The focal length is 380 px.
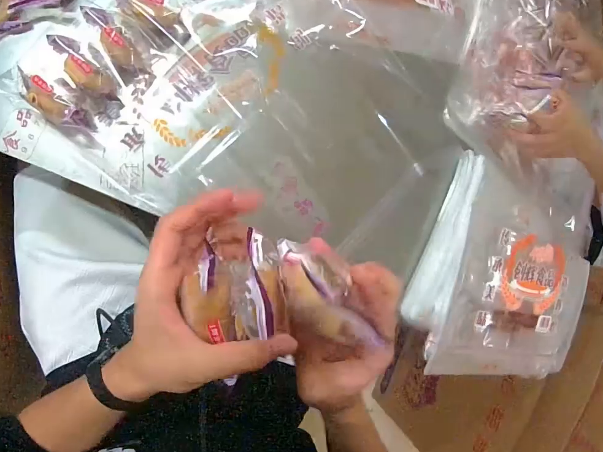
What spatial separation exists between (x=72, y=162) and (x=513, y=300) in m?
0.636

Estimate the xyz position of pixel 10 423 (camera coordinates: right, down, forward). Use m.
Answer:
(-0.274, 0.191, 0.246)

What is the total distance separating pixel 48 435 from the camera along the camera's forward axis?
24.3 cm

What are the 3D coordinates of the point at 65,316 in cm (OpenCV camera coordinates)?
(-29.2, 11.1, 39.6)

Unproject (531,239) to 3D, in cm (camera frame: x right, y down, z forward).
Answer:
(37.5, 1.3, 52.6)

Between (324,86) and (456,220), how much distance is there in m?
0.243

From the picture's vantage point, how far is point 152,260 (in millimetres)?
218

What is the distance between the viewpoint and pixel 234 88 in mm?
394

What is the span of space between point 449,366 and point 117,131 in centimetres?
53.0

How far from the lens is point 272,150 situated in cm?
41.5

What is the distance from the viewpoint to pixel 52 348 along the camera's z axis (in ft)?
1.280

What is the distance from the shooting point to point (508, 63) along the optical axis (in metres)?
0.522

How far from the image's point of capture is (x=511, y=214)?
51.4cm

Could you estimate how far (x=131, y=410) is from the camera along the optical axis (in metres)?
0.278

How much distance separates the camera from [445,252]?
1.579 feet
